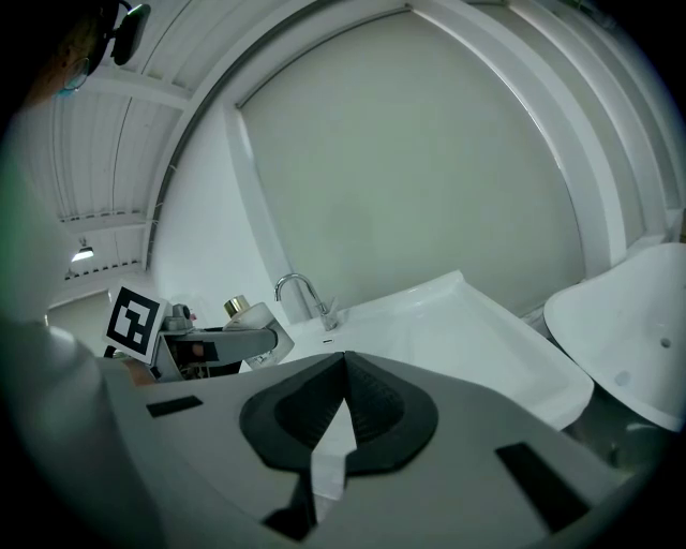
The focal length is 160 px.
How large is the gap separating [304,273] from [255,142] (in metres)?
0.942

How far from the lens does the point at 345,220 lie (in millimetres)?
722

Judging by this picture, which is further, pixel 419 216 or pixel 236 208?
pixel 236 208

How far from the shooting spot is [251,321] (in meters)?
0.176

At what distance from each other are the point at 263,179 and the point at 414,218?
879mm

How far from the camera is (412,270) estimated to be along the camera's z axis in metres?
0.667

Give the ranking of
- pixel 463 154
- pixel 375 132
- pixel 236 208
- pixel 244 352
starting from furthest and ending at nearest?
pixel 236 208, pixel 375 132, pixel 463 154, pixel 244 352

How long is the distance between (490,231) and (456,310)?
0.434m

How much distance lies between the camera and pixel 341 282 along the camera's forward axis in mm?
790

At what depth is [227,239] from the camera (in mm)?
806

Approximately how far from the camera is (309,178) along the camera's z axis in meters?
0.740

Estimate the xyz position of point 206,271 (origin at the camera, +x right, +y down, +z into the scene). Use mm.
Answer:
(-1005, -8, 964)

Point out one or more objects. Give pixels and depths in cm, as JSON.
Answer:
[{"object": "bottle", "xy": [257, 317], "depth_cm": 18.2}]

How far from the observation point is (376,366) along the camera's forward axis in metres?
0.082

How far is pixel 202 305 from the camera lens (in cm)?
109.9

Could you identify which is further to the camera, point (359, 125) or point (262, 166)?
point (262, 166)

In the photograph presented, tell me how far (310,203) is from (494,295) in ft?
3.154

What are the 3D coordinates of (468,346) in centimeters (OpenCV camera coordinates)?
(22.1, 13.2, 23.3)
